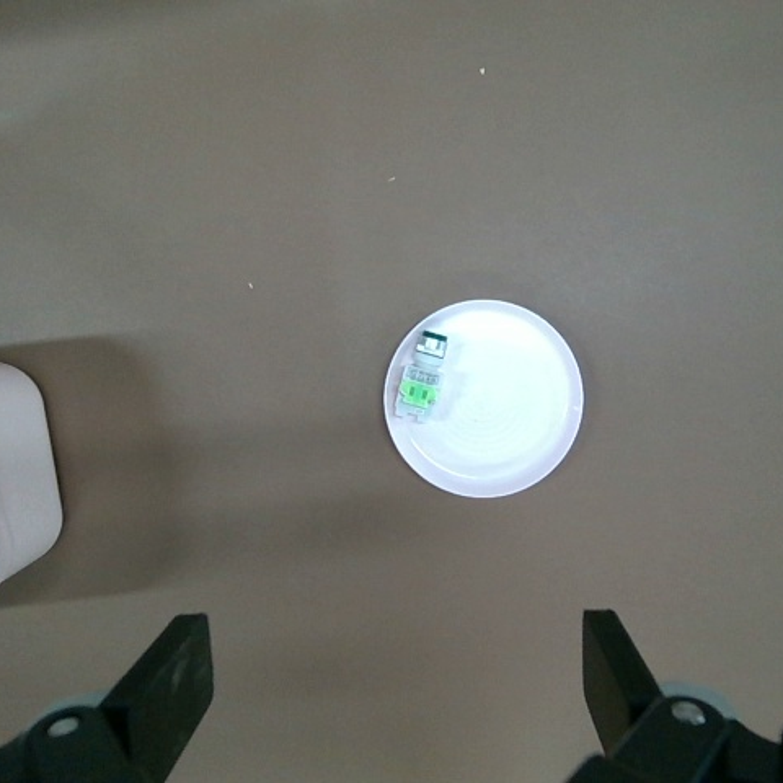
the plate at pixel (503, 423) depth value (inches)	23.8
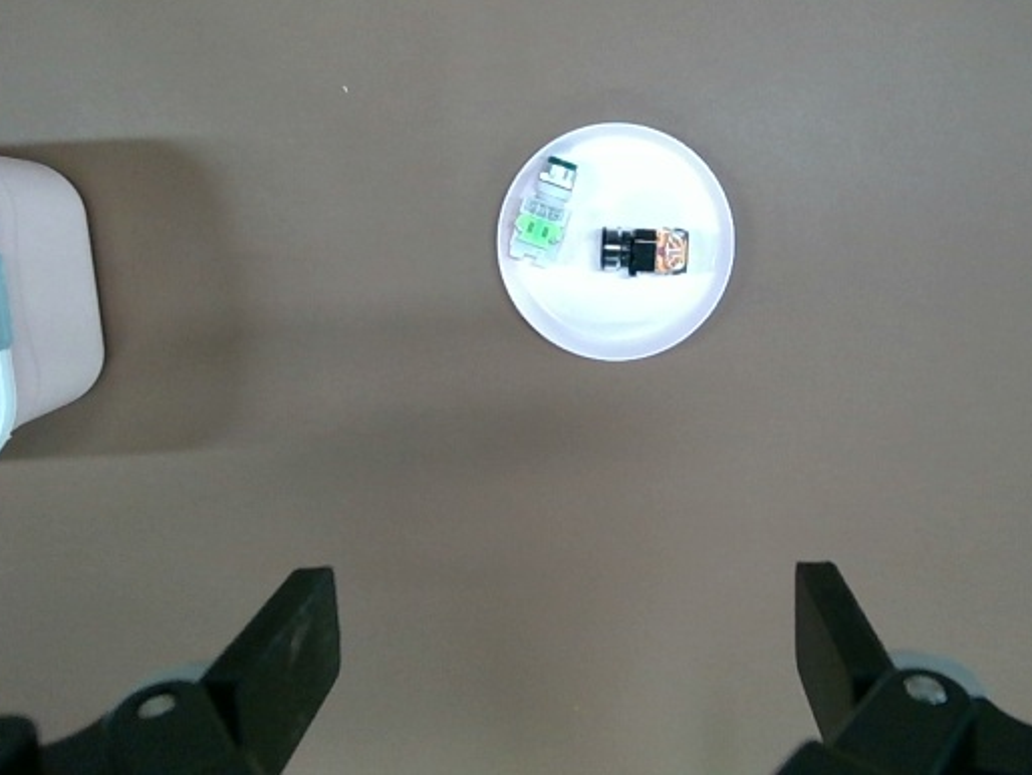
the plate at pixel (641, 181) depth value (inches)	24.3
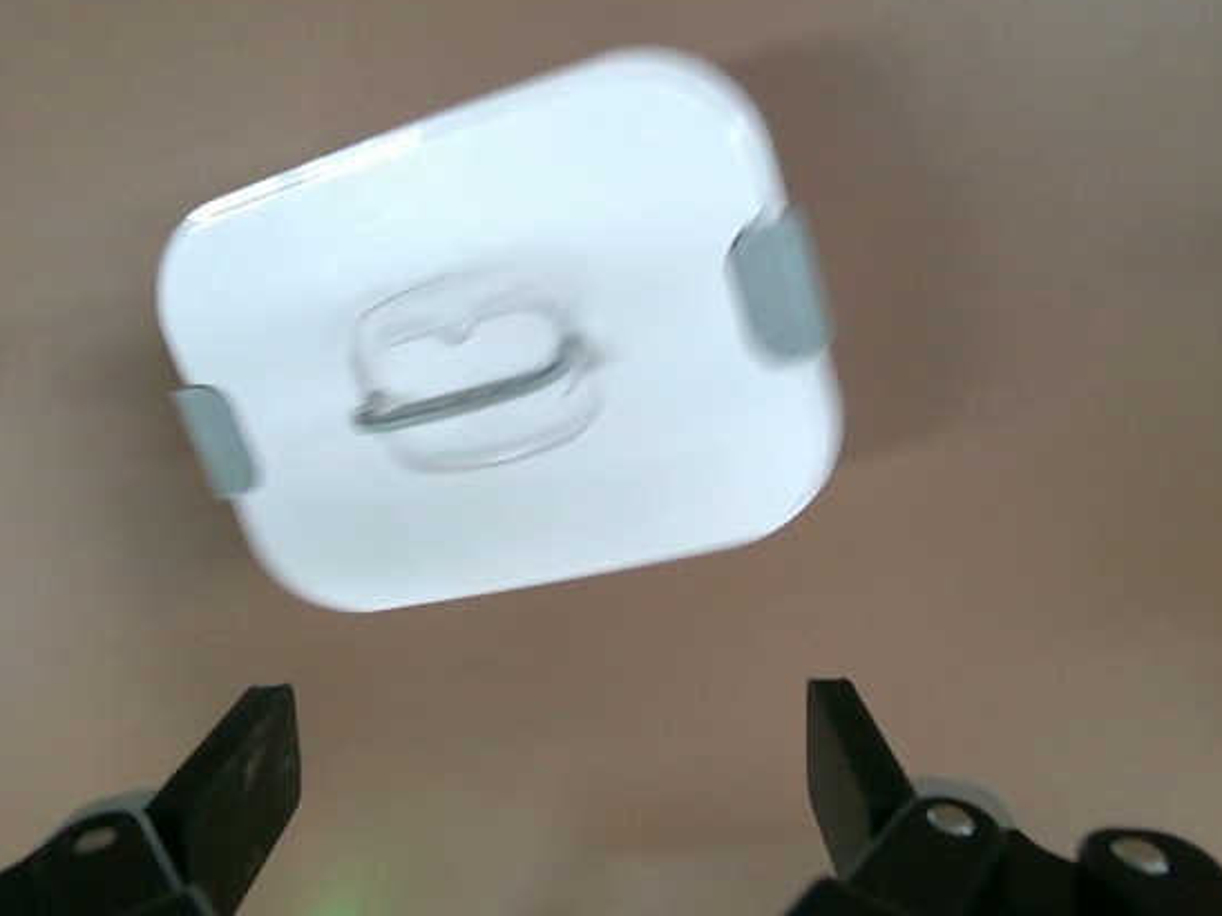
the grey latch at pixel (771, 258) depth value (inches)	15.2
